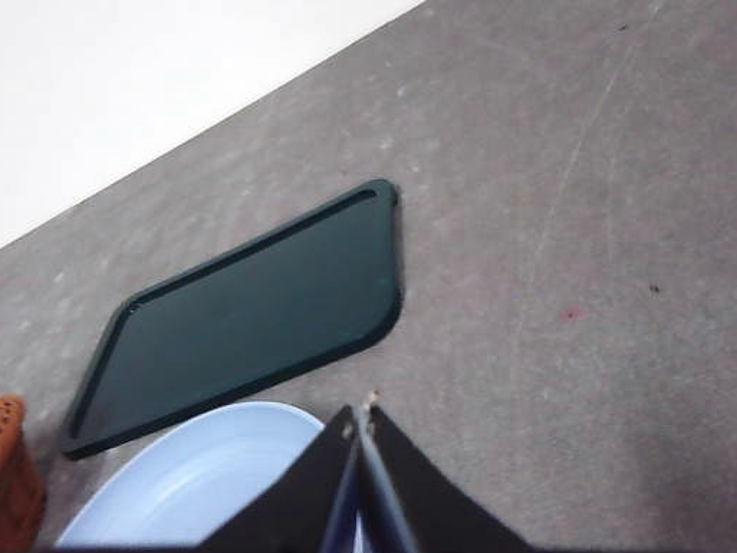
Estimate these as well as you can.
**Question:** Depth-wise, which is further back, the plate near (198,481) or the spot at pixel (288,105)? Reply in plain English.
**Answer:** Seen from the camera, of the plate near (198,481) and the spot at pixel (288,105) the further one is the spot at pixel (288,105).

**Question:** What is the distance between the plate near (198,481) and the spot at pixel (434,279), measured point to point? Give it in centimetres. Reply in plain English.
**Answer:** The straight-line distance between the plate near (198,481) and the spot at pixel (434,279) is 17.5 cm.

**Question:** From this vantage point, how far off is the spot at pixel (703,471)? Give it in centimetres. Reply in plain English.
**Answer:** The distance from the camera to the spot at pixel (703,471) is 22.7 cm.

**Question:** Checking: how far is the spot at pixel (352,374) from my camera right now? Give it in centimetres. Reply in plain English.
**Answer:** From where the picture was taken, the spot at pixel (352,374) is about 35.7 cm away.

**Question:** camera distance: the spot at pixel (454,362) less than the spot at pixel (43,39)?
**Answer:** yes

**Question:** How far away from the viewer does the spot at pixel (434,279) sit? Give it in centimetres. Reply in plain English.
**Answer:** The spot at pixel (434,279) has a depth from the camera of 37.9 cm.

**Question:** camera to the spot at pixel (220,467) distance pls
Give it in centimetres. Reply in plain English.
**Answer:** Looking through the camera, the spot at pixel (220,467) is about 35.1 cm away.

